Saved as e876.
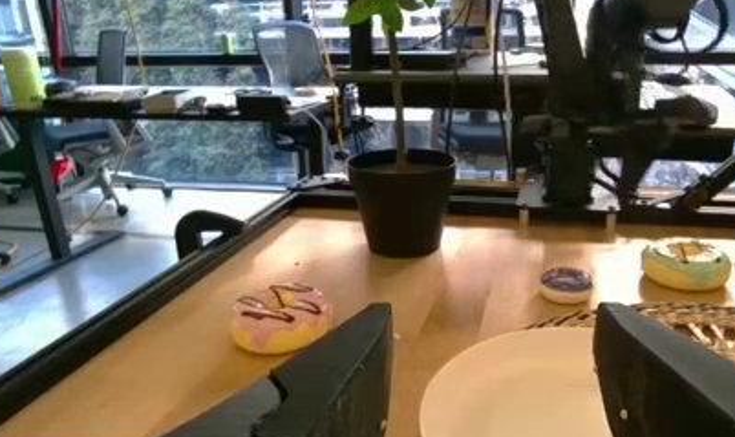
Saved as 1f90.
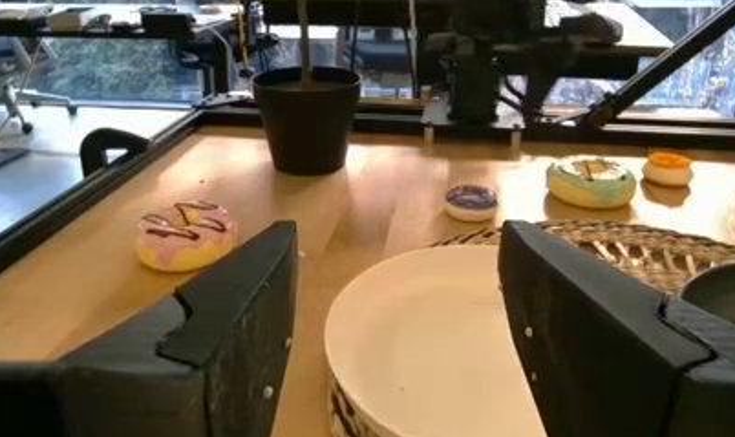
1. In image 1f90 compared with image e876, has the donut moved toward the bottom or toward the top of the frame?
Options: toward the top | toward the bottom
toward the top
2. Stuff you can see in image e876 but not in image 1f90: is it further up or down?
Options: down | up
up
